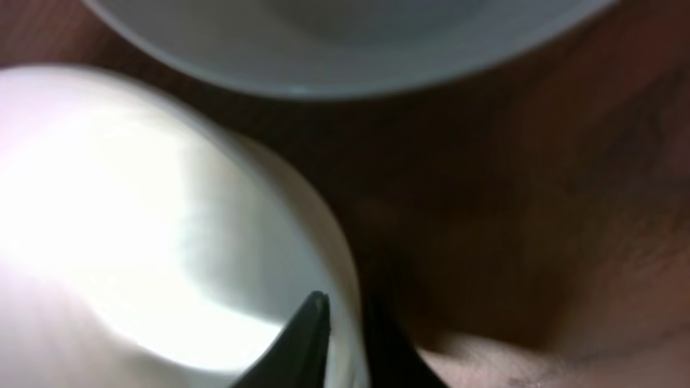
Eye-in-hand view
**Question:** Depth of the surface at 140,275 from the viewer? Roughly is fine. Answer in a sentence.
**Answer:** It's 13 cm away.

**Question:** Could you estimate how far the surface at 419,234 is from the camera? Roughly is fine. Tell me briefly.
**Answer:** Around 10 cm.

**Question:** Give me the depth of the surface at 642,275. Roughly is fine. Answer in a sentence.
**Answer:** I'd say 8 cm.

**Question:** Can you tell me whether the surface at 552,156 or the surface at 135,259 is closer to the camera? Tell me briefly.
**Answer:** Should be the surface at 552,156.

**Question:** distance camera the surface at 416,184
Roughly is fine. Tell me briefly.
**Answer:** About 9 cm from the camera.

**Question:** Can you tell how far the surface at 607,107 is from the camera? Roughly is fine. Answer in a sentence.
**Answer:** That's 8 cm.

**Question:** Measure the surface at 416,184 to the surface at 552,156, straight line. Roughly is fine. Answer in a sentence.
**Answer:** That's roughly 3 cm.

